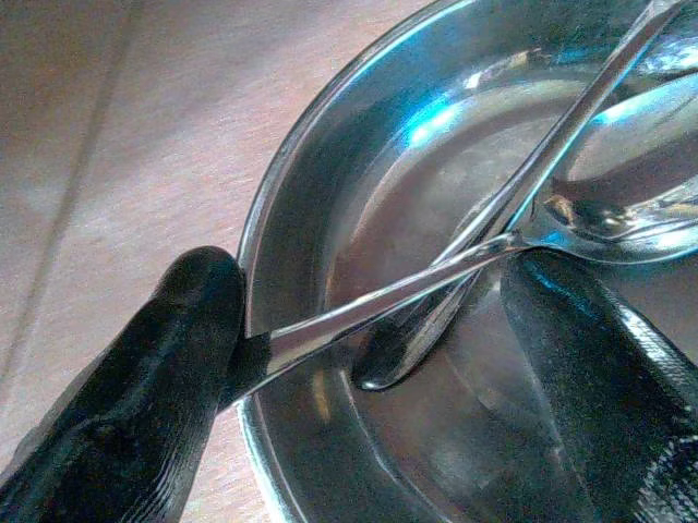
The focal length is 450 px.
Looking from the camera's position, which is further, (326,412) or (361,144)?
(361,144)

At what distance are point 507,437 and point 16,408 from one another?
0.524 ft

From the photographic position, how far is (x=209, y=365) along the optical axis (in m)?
0.080

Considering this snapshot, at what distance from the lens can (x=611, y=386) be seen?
6.6 cm

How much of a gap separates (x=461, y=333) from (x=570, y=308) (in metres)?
0.044

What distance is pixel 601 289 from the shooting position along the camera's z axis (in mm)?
77

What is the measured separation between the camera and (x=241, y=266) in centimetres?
12.2

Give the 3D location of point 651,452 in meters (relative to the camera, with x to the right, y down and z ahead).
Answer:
(0.039, 0.025, 0.058)

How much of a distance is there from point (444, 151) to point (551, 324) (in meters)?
0.080

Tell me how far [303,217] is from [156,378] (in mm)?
83

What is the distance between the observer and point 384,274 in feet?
0.446

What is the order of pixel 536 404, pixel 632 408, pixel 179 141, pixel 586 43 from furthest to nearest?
pixel 179 141
pixel 586 43
pixel 536 404
pixel 632 408

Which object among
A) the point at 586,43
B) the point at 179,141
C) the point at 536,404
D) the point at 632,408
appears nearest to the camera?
the point at 632,408

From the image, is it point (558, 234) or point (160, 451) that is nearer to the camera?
point (160, 451)

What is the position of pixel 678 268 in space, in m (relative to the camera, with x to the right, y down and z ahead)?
(0.075, 0.001, 0.101)

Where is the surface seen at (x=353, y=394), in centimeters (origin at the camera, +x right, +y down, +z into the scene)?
(0.0, 3.5, 11.6)

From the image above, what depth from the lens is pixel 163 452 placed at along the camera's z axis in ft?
0.208

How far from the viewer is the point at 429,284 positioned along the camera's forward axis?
4.41 inches

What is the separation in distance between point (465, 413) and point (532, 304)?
38 millimetres

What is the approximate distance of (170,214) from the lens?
17.0cm

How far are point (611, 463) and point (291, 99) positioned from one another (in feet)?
0.525

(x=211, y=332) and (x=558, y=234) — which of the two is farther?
(x=558, y=234)

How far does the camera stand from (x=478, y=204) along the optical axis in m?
0.133
